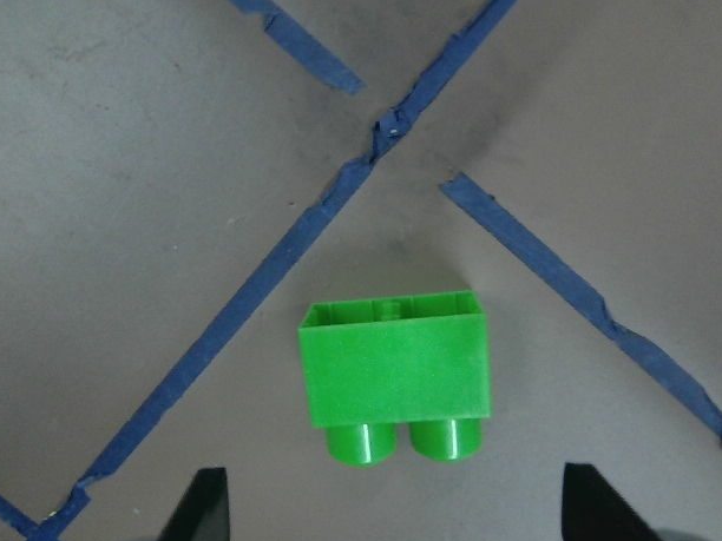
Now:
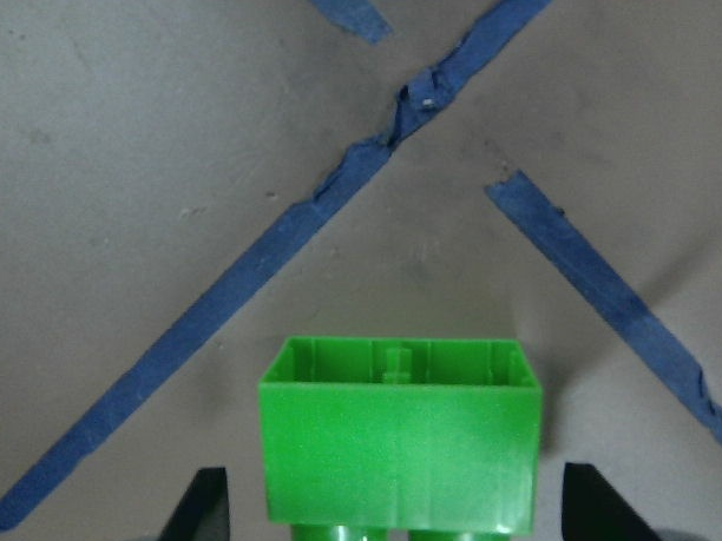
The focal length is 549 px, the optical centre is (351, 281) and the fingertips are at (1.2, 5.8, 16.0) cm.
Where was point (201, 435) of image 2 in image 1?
[253, 382]
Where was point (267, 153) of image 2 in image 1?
[286, 175]
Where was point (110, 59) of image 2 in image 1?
[171, 119]
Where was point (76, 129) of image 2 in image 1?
[149, 169]
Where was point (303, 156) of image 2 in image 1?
[312, 174]
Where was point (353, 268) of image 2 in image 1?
[353, 250]
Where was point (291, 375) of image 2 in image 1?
[318, 324]
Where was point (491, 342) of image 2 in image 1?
[455, 293]
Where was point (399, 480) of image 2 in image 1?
[398, 386]
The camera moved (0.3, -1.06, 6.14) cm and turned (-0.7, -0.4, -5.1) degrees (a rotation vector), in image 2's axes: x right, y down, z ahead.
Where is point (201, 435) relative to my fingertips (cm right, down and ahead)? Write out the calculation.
Match in image 1: (253, 382)
Lens distortion: small
With the camera's turn undone = (253, 382) rotated by (0.7, 0.4, 5.1) degrees = (249, 366)
Shift in y = 366 - 435 = -69 px
Pixels from centre = 366 - 281 = 85 px
Depth = (focal length · move down - pixels from centre · move ahead) / shift = (549 · (-1.06) - 85 · 6.14) / (-69) = (-581.94 - 521.9) / (-69) = -1103.84 / (-69) = 16.0 cm
Right of the camera = (x - centre x) · depth / focal length = (201 - 351) · 16.0 / 549 = -4.4 cm
Down from the camera = (y - centre y) · depth / focal length = (435 - 281) · 16.0 / 549 = 4.5 cm
From the fingertips = (right, down, depth) - fingertips = (-4.4, 4.5, 16.0) - (1.2, 5.8, 16.0) = (-5.6, -1.3, 0.0) cm
Between the fingers? no
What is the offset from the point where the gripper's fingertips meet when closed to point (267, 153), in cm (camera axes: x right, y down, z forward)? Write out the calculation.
Match in image 1: (286, 175)
Lens distortion: small
With the camera's turn undone = (286, 175) rotated by (0.7, 0.4, 5.1) degrees = (300, 163)
Shift in x = 300 - 267 = 33 px
Pixels from centre = 300 - 351 = -51 px
Depth = (focal length · move right - pixels from centre · move ahead) / shift = (549 · 0.3 - (-51) · 6.14) / 33 = (164.7 - (-313.14)) / 33 = 477.84 / 33 = 14.5 cm
Right of the camera = (x - centre x) · depth / focal length = (267 - 351) · 14.5 / 549 = -2.2 cm
Down from the camera = (y - centre y) · depth / focal length = (153 - 281) · 14.5 / 549 = -3.4 cm
From the fingertips = (right, down, depth) - fingertips = (-2.2, -3.4, 14.5) - (1.2, 5.8, 16.0) = (-3.4, -9.2, -1.5) cm
Between the fingers? no
